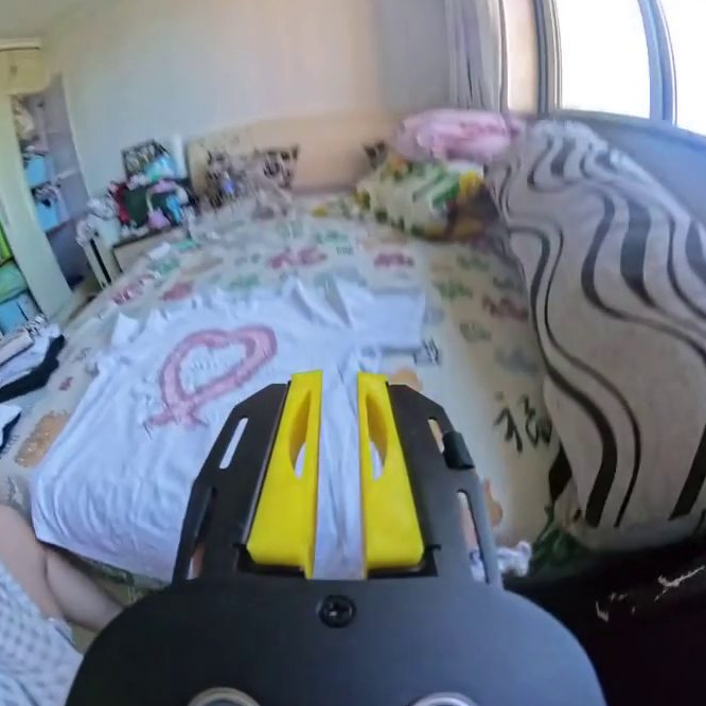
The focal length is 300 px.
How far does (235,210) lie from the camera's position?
1.470 metres

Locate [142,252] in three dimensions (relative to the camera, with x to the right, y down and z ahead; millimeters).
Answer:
(-1353, -684, 1608)

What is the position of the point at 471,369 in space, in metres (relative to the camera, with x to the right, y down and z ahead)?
(0.193, 0.024, 0.468)

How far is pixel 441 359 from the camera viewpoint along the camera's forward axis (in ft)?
1.605

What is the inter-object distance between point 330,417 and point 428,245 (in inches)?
29.69

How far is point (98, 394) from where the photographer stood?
0.459 metres

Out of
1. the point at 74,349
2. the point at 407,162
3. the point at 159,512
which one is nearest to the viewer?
the point at 159,512

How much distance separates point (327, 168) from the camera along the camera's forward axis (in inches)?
71.79

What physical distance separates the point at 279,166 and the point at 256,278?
1316 mm

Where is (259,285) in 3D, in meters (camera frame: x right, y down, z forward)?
(-0.241, -0.178, 0.746)

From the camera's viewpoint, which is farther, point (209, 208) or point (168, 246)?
point (209, 208)

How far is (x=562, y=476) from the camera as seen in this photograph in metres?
0.296

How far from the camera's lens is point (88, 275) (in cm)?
203.8

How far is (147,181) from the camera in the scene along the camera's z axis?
1.520m

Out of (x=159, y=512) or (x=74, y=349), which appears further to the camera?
(x=74, y=349)

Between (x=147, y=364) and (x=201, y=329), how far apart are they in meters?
0.138

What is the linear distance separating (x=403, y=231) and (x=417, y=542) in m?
1.143

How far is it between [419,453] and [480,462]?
1.003ft

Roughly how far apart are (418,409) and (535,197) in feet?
1.942

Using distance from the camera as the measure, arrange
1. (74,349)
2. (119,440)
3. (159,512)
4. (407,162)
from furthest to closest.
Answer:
(407,162) > (74,349) > (119,440) > (159,512)

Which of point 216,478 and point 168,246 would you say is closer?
point 216,478

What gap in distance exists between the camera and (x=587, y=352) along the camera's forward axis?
0.290 m

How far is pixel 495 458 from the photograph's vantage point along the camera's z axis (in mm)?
337
